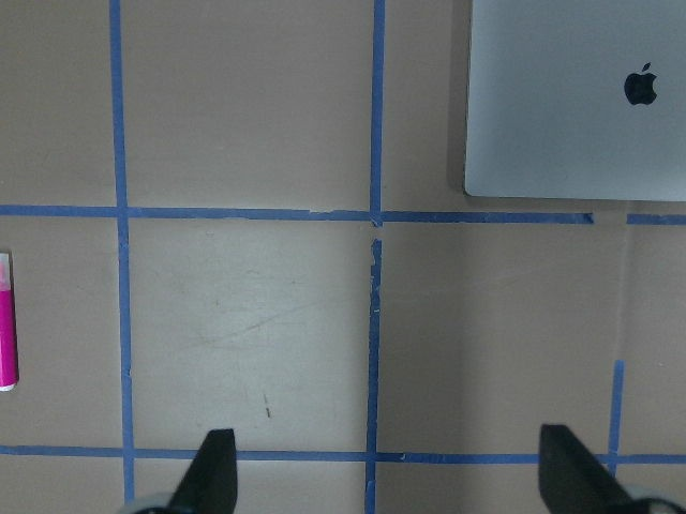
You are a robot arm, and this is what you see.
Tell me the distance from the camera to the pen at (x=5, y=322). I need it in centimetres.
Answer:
47.1 centimetres
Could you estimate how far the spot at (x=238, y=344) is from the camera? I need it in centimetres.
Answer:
48.2 centimetres
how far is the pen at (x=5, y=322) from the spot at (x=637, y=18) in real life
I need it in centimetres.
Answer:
64.8 centimetres
